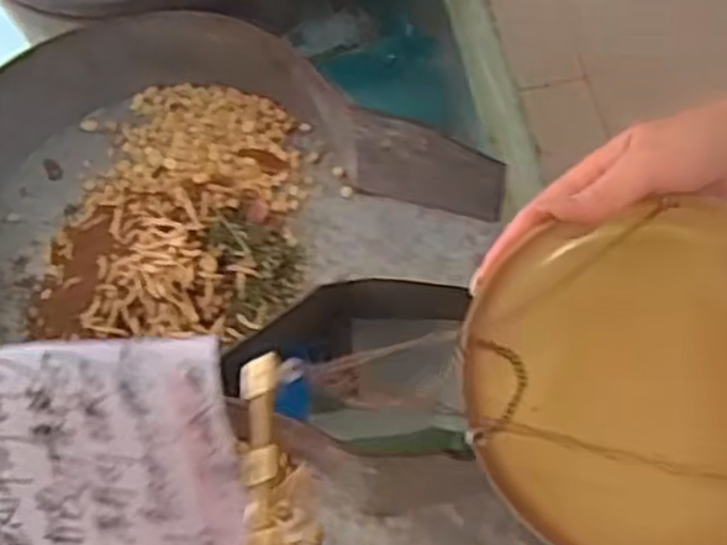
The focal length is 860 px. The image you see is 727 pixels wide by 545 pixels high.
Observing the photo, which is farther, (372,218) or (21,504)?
(372,218)

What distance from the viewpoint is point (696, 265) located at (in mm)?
383

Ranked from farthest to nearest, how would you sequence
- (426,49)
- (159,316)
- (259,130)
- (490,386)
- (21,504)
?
1. (426,49)
2. (259,130)
3. (159,316)
4. (490,386)
5. (21,504)

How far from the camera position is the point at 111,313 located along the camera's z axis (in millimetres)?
565

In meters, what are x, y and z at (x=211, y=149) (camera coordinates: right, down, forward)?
(-0.104, -0.086, 0.609)

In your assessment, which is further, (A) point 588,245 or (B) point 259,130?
(B) point 259,130

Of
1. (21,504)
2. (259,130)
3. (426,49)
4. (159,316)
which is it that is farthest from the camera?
(426,49)

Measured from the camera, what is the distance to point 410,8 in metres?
0.825

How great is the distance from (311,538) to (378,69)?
1.316 ft

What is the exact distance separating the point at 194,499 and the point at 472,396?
16.0 centimetres

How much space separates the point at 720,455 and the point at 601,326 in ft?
0.245

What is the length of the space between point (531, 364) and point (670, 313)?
67 millimetres

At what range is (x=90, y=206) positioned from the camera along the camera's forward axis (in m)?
0.613

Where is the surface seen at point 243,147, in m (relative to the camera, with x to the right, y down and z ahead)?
(-0.082, -0.087, 0.607)

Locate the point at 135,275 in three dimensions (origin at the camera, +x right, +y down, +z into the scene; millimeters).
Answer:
(-140, 1, 552)

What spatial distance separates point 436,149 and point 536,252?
0.459 ft

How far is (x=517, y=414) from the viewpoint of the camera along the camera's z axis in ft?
1.220

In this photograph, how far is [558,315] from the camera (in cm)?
38.6

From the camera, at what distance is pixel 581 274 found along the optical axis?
392 mm

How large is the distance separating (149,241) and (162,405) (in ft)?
1.070

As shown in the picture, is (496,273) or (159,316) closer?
(496,273)

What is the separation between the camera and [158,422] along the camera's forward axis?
0.803 feet

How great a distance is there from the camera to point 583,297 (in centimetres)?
38.8
